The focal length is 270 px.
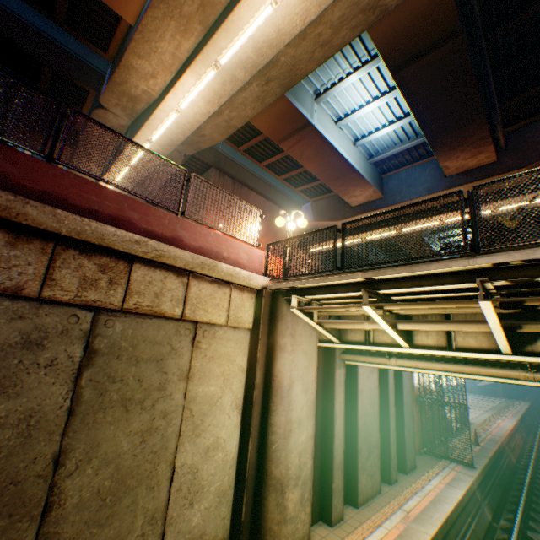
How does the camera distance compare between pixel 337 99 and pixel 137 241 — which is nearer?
pixel 137 241

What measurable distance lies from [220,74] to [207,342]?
807cm

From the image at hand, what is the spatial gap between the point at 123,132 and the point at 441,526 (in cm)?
1935

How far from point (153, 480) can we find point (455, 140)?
15.8m

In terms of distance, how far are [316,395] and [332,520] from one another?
10.1ft

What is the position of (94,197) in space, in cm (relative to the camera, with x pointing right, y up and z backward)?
(-330, 136, -508)

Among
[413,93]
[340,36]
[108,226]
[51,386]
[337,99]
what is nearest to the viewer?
[51,386]

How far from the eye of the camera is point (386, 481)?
9.93 metres

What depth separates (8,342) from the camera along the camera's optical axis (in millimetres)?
3896

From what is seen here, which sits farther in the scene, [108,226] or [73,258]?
[108,226]

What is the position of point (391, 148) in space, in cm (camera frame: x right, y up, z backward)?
(664, 664, -1480)

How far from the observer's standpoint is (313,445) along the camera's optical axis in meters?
7.07

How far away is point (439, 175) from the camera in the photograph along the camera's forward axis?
14.5 m

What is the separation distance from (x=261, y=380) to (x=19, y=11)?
1742cm

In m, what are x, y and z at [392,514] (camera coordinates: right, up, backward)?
(3.63, -7.22, -7.98)

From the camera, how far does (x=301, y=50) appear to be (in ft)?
26.6

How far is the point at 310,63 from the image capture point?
27.7 ft

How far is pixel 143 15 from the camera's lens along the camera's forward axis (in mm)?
7719

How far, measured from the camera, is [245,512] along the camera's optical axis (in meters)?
5.94

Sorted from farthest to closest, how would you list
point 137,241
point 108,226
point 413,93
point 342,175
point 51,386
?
point 342,175
point 413,93
point 137,241
point 108,226
point 51,386

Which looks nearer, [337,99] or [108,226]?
[108,226]

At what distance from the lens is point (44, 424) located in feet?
13.3

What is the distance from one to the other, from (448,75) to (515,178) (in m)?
7.58
